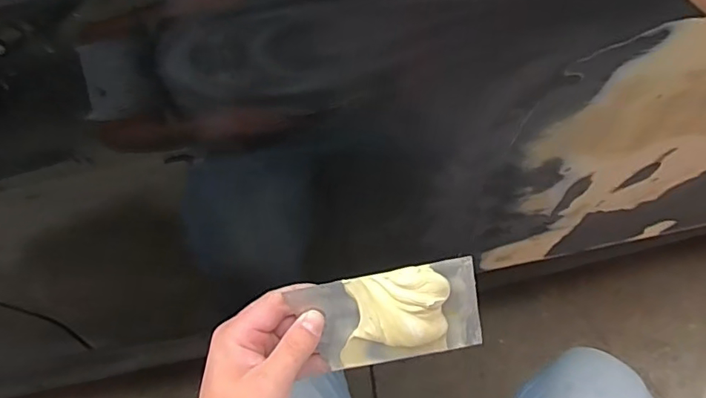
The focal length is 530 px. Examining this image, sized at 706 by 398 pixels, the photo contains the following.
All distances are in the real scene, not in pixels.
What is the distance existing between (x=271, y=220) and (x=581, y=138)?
0.438 meters

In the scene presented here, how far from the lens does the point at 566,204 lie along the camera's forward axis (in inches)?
23.75

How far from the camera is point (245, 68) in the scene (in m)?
0.351

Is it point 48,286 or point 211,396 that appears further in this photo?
point 48,286

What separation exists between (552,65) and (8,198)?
0.490 meters

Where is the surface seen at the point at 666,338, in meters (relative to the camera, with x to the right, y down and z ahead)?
(0.593, 0.263, 1.010)

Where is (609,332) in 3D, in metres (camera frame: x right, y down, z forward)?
(0.490, 0.254, 1.018)

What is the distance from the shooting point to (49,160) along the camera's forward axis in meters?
0.516

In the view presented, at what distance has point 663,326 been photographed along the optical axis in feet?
3.407

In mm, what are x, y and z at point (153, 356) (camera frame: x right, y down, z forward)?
(-309, 244, 824)

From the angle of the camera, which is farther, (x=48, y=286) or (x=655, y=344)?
(x=655, y=344)

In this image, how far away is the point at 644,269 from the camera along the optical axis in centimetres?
114.2

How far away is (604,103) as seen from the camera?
410mm

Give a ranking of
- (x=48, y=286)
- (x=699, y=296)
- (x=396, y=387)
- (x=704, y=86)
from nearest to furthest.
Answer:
(x=704, y=86) < (x=48, y=286) < (x=396, y=387) < (x=699, y=296)

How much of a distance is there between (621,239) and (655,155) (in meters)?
0.299

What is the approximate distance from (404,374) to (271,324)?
68.2 cm

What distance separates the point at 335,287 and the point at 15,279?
0.405 m

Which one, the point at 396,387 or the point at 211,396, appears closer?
the point at 211,396

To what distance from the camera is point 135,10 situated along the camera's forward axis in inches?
11.30

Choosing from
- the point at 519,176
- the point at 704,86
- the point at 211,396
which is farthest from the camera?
the point at 519,176

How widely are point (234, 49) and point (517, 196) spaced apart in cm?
33.3

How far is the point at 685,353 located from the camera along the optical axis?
1.005 meters

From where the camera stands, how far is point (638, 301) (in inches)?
42.65
